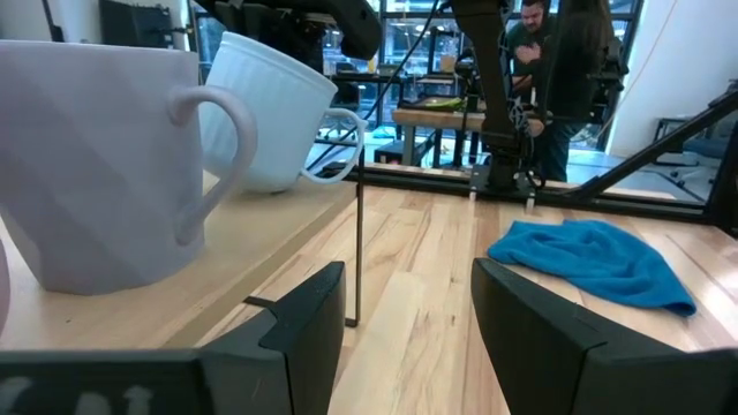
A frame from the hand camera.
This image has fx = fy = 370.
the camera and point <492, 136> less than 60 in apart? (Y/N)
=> Y
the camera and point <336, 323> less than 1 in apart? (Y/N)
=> N
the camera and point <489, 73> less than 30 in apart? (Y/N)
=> Y
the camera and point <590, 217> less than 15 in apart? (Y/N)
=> N
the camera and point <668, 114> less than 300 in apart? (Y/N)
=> Y
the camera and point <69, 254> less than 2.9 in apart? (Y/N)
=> N
